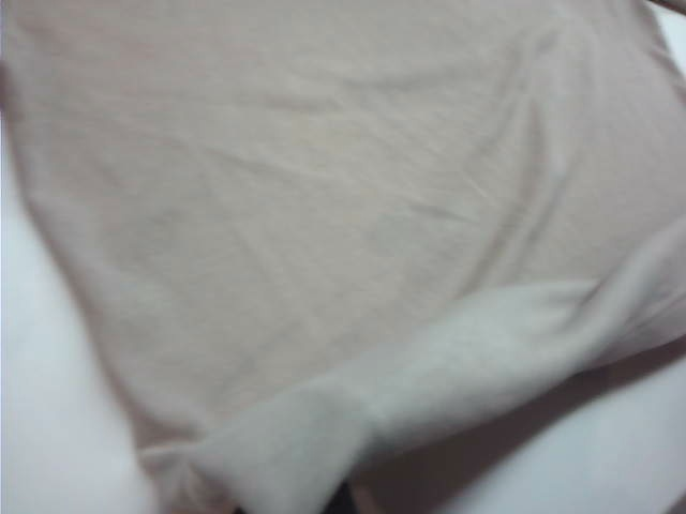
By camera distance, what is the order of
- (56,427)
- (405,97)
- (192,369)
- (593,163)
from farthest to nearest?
(593,163) > (405,97) > (192,369) > (56,427)

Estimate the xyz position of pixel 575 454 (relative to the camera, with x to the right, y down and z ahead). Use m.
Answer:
(0.114, 0.100, 0.250)

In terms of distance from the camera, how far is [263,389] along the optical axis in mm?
205

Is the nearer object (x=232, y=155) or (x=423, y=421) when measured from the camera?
(x=423, y=421)

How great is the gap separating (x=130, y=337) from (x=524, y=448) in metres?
0.187

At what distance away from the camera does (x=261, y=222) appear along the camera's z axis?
23.0 cm

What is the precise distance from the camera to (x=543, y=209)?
30.4 centimetres

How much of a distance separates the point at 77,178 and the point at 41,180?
0.013 m

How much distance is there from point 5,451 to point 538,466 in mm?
223

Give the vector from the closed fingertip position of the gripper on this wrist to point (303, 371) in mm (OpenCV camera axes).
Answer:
(-12, 12, 119)

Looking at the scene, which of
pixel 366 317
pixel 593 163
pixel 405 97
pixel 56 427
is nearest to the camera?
pixel 56 427

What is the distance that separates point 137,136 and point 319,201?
89 mm

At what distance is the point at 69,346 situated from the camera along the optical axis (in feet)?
0.604

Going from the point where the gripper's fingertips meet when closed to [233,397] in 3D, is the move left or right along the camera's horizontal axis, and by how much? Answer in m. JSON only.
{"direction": "left", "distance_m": 0.039}

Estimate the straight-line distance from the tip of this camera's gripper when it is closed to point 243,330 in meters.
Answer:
0.121

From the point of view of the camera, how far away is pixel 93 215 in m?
0.202

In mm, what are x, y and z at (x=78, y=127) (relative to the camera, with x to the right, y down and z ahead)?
(-119, -57, 213)

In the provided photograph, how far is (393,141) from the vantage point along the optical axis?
279 millimetres

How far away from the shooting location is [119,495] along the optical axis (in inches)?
6.86

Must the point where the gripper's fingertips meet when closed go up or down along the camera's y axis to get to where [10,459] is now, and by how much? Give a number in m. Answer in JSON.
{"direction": "down", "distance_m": 0.031}

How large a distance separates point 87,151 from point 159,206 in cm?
3.7

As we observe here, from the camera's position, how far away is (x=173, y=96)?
0.775 ft

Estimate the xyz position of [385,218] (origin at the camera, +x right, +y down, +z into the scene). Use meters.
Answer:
(0.018, -0.021, 0.258)

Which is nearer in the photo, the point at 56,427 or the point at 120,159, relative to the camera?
the point at 56,427

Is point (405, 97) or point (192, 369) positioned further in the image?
point (405, 97)

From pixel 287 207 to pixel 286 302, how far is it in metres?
0.048

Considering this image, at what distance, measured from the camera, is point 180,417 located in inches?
7.47
